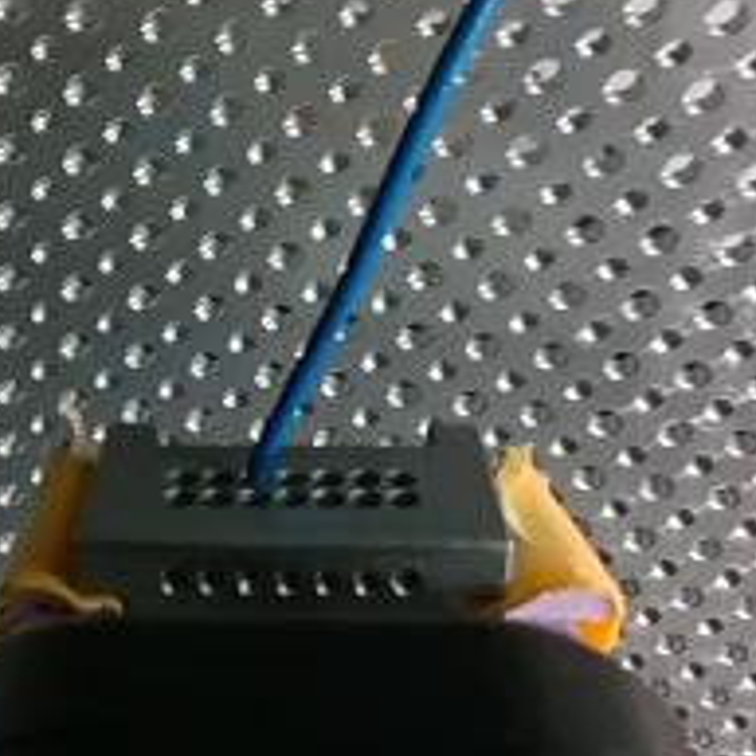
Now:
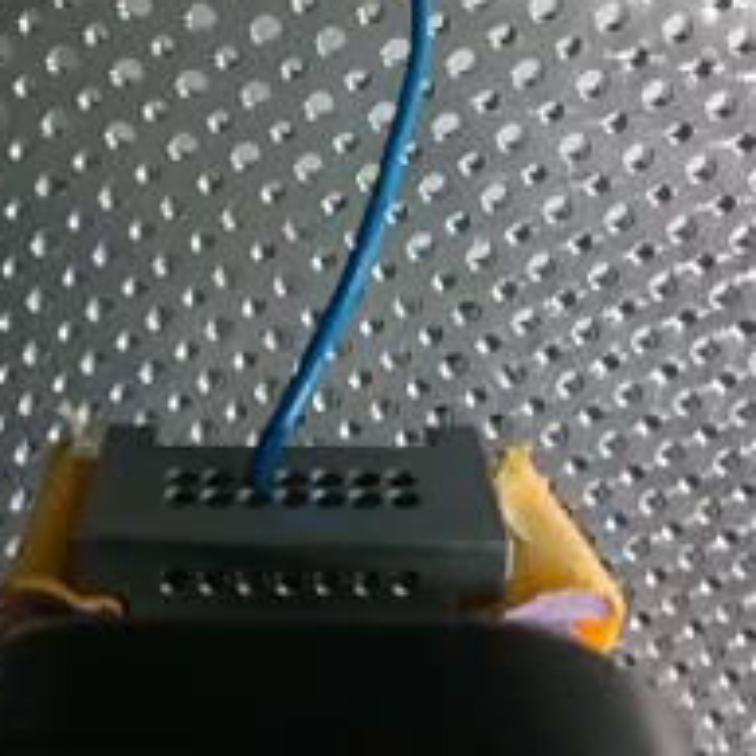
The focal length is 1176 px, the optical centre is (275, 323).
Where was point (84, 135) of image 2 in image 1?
out of view
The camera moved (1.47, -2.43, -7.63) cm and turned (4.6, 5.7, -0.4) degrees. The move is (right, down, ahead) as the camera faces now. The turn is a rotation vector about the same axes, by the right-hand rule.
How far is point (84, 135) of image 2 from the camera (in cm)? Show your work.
In image 1: out of view, so can't triangulate
Depth ≈ 36.8 cm
